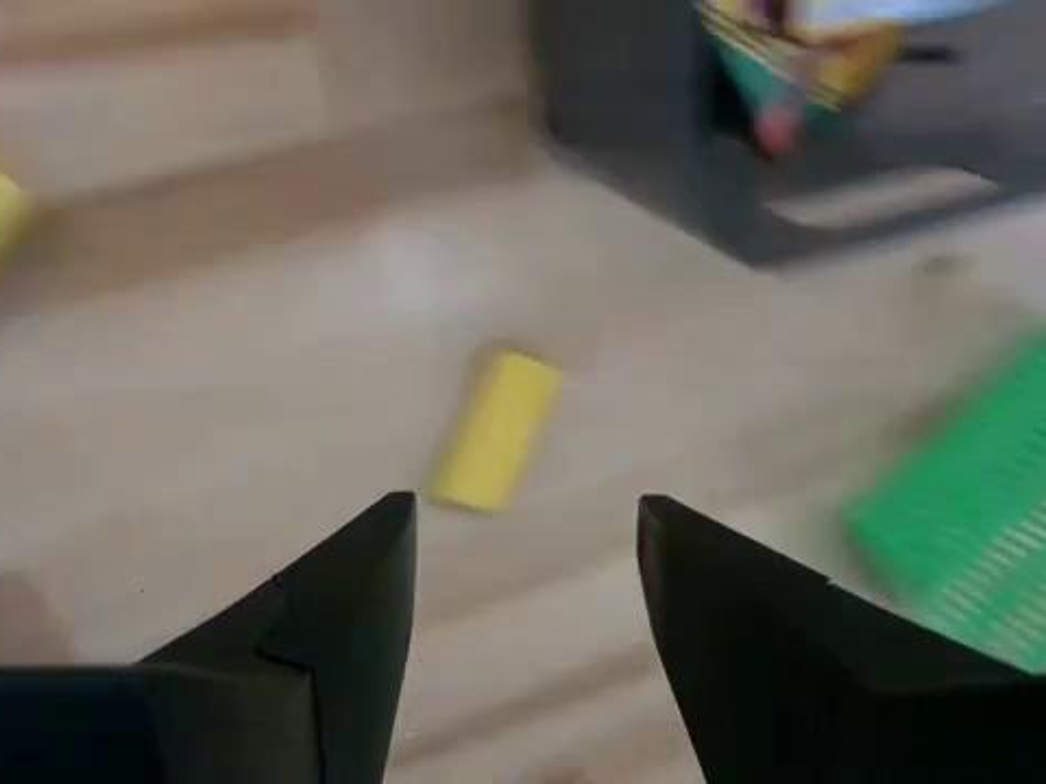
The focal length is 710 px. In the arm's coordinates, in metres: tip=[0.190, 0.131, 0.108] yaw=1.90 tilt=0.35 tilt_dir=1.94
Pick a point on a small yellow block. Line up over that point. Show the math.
Small yellow block: pixel (493, 427)
Where the gripper would land: (368, 347)
Error right in the picture ≈ 0.038 m
Error up in the picture ≈ -0.030 m
Picture right, in the arm's axes = (cos(yaw), sin(yaw)) = (cos(1.90), sin(1.90)) = (-0.323, 0.946)
Picture up, in the arm's axes = (-sin(yaw), cos(yaw)) = (-0.946, -0.323)
Move = error right · picture right + error up · picture up = 0.038 · (-0.323, 0.946) + (-0.030) · (-0.946, -0.323) = (0.016, 0.046) m
Target = tip + move = (0.190, 0.131) + (0.016, 0.046) = (0.206, 0.177) m
Distance to move = √(0.016² + 0.046²) = 0.049 m
Lined up before moving (within 0.02 m)? 0.049 ≥ 0.02, so no
